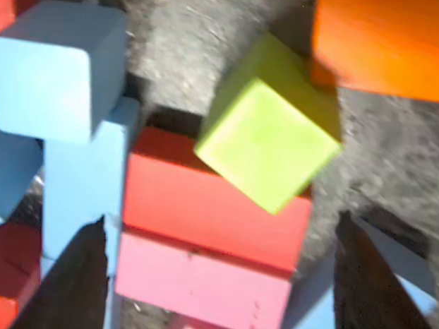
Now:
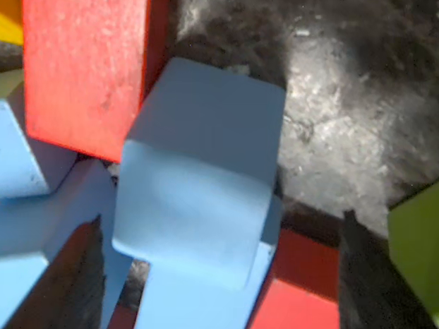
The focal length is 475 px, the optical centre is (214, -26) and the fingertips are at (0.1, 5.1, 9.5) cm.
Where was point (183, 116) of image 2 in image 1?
[41, 24]
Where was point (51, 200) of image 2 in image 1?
out of view
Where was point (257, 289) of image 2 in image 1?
[124, 168]
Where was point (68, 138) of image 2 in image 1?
out of view
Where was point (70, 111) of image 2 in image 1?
out of view
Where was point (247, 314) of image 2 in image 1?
[120, 195]
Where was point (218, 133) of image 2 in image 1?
[61, 30]
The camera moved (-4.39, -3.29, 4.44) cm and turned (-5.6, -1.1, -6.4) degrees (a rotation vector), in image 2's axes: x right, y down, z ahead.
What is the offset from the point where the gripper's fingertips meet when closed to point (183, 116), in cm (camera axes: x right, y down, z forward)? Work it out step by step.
Match in image 1: (41, 24)
Lens distortion: small
With the camera's turn undone = (41, 24) rotated by (5.6, 1.1, 6.4) degrees = (50, -42)
Disparity in y = -42 - 116 = -158 px
Pixels from centre = -42 - (-26) = -16 px
Depth = (focal length · move down - pixels from centre · move ahead) / disparity = (475 · (-3.29) - (-16) · 4.44) / (-158) = (-1562.75 - (-71.04)) / (-158) = -1491.71 / (-158) = 9.4 cm
Right of the camera ≈ -0.6 cm
Down from the camera ≈ 2.6 cm
From the fingertips = (right, down, depth) - fingertips = (-0.6, 2.6, 9.4) - (0.1, 5.1, 9.5) = (-0.7, -2.5, -0.1) cm
If I closed now, would that point be between the fingertips? no
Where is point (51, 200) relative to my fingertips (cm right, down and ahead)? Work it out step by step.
Match in image 1: out of view, so can't triangulate
Depth by eye ≈ 12.5 cm
Right of the camera ≈ -4.3 cm
Down from the camera ≈ 5.6 cm
From the fingertips = (right, down, depth) - fingertips = (-4.3, 5.6, 12.5) - (0.1, 5.1, 9.5) = (-4.4, 0.5, 3.0) cm
If I closed now, would that point be between the fingertips? no
